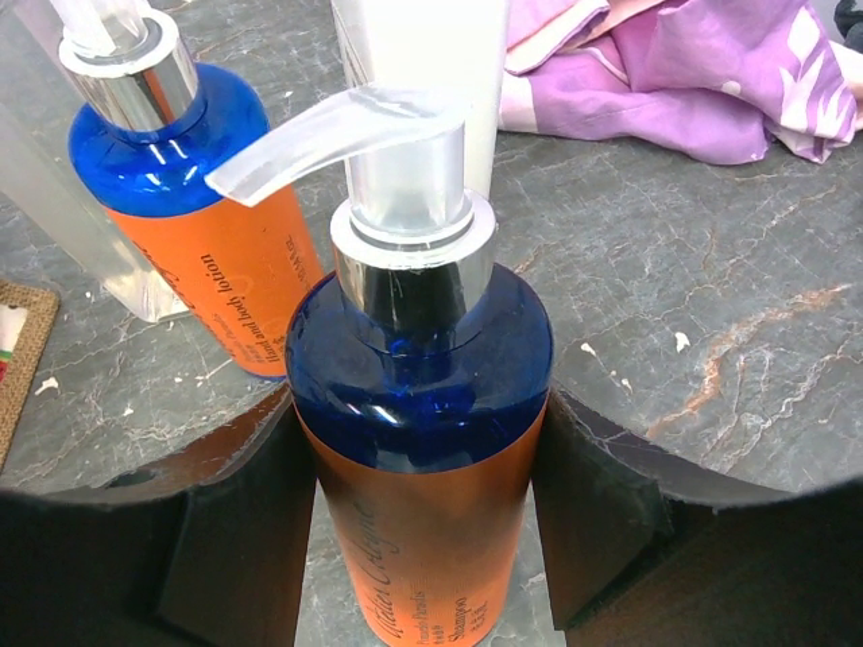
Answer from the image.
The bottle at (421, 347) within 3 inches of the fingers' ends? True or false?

true

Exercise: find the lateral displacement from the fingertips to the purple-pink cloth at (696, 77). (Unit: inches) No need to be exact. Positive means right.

6

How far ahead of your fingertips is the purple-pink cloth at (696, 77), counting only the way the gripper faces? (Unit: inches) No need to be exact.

8

